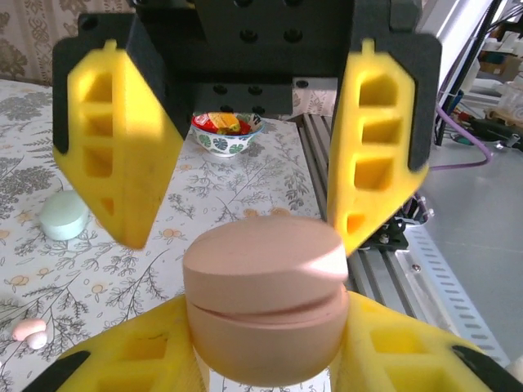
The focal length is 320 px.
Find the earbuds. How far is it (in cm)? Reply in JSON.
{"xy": [30, 331], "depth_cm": 24.1}
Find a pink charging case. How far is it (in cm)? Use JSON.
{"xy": [265, 306], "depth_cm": 6.1}
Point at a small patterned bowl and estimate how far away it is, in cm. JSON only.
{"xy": [226, 135], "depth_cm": 49.3}
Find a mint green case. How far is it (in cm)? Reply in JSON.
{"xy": [64, 214], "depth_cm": 32.3}
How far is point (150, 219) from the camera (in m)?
0.12
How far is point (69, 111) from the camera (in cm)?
10.0
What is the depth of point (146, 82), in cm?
11.2
